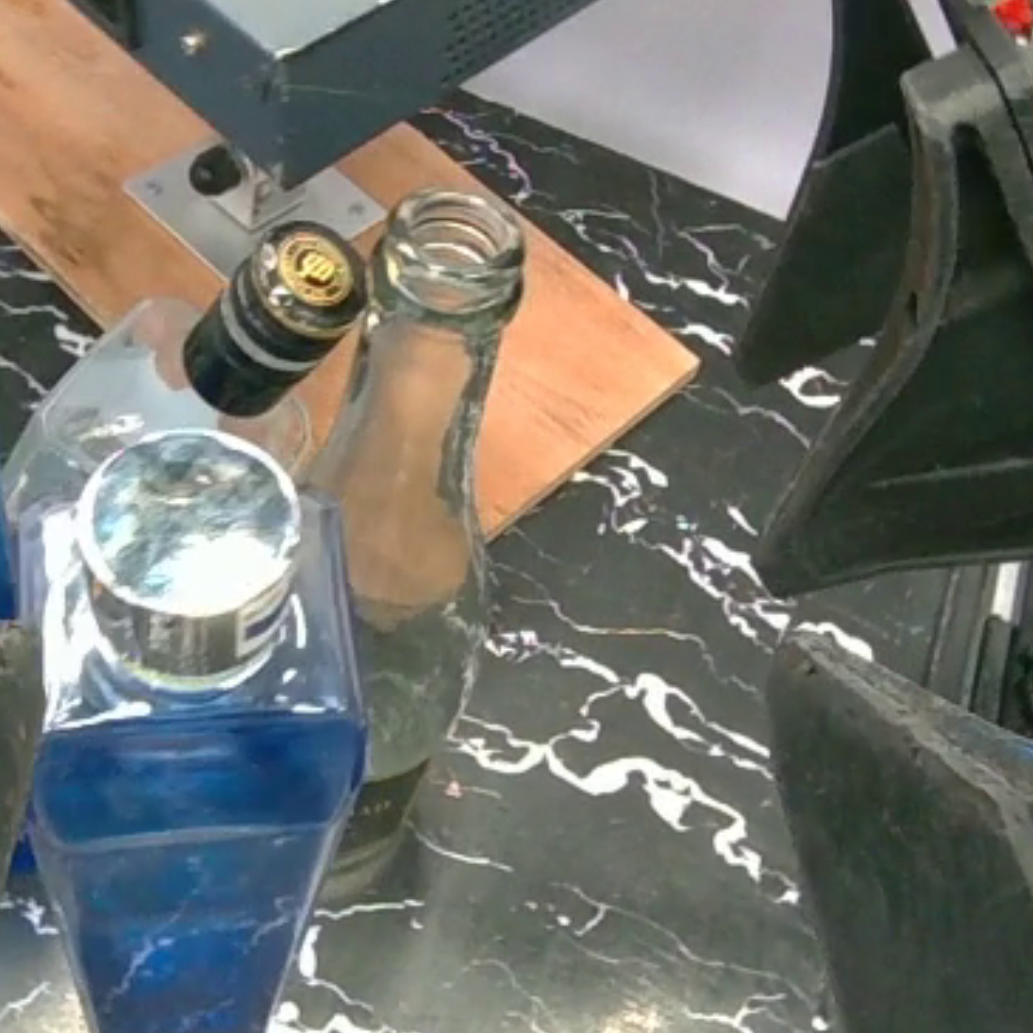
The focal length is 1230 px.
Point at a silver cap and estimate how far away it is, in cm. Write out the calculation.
Pixel: (193, 544)
Edge pixels: (188, 431), (188, 689)
Span in pixels = 689 - 431 = 258 px
Actual span ≈ 4.1 cm
Distance = focal length · actual span / span in pixels = 1230 · 4.1 / 258 = 19.5 cm
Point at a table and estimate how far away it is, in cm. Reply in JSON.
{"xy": [604, 774], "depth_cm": 51.1}
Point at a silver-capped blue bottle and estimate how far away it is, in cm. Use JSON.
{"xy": [193, 791], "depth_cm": 21.3}
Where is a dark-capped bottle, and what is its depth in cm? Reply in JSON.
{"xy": [270, 307], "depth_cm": 27.0}
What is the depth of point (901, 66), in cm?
29.2
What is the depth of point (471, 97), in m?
0.74
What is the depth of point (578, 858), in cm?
48.9
